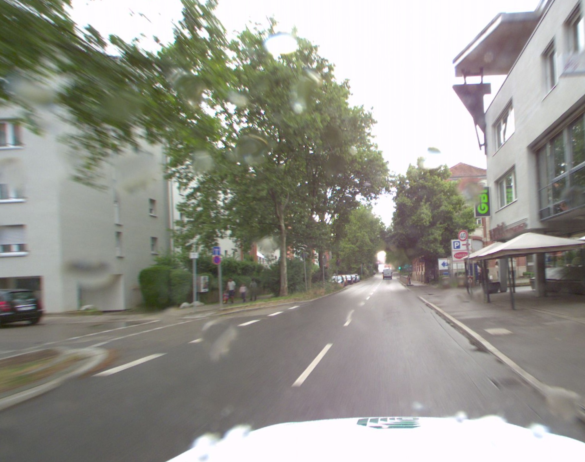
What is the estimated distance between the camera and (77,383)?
6297 millimetres

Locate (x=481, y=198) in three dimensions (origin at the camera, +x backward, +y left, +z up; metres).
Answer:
(-20.91, -11.10, 2.01)

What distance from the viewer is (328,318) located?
12840 millimetres

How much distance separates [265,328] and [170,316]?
29.3ft

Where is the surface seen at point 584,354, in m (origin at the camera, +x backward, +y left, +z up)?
(-5.24, -4.80, -1.99)

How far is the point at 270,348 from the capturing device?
8.06m

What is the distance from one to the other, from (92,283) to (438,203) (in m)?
29.3

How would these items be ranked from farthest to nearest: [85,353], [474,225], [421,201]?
[421,201]
[474,225]
[85,353]

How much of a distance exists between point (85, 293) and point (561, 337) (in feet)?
86.6

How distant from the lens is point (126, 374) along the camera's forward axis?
669 cm

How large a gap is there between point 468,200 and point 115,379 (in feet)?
144

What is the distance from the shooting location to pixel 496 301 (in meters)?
14.5

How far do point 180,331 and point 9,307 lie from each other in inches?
398

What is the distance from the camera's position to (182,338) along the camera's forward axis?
1025 centimetres

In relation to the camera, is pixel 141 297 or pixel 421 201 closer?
pixel 141 297

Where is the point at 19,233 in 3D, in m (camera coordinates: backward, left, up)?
(-23.22, 13.31, -0.32)

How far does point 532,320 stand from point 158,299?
70.8 feet

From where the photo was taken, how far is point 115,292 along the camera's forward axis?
26.4 metres

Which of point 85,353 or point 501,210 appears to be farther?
point 501,210

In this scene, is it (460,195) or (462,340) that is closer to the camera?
(462,340)

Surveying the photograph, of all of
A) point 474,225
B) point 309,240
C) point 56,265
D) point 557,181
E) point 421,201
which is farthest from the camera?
point 421,201

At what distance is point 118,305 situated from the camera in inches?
1033

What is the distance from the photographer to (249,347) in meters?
8.17
